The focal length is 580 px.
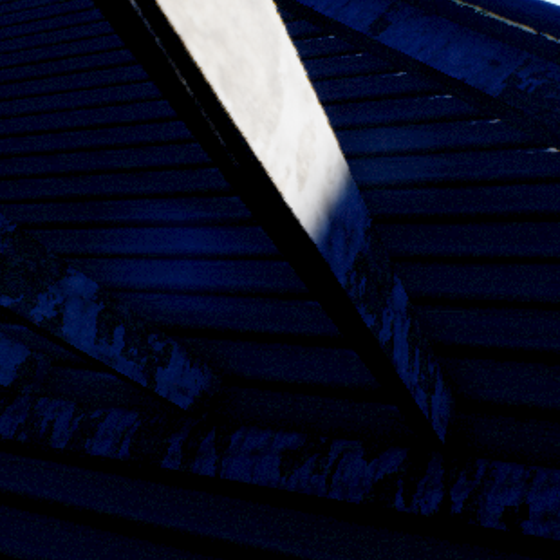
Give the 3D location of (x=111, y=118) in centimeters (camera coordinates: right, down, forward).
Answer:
(-92, -90, 309)

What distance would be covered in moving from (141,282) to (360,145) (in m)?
1.08

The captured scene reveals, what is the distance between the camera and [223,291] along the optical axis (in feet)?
7.49

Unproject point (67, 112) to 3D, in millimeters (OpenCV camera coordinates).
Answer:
(-1224, -980, 3270)

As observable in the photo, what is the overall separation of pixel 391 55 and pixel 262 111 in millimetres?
1649

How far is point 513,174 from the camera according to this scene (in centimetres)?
203

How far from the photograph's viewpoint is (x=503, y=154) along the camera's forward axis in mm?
2086

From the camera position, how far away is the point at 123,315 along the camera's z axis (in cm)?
161

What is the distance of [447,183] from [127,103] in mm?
1865

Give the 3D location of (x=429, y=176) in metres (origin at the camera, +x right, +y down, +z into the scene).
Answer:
(0.57, -0.41, 2.16)

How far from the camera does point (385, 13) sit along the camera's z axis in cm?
207

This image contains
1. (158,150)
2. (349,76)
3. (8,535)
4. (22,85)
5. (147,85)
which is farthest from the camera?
(22,85)

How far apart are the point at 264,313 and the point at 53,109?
6.81 feet

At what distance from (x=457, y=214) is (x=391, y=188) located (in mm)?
285

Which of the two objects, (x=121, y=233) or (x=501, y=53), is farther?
(x=121, y=233)

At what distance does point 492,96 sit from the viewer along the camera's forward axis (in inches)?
67.7

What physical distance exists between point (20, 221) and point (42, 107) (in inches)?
34.0

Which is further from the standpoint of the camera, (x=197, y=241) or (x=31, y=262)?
(x=197, y=241)

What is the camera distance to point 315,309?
210 cm

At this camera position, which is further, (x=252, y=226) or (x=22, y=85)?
(x=22, y=85)

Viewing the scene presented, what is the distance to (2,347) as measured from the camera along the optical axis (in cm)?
223

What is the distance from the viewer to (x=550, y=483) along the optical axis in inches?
61.2

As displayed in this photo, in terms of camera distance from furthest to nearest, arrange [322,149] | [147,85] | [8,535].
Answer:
[147,85] → [8,535] → [322,149]
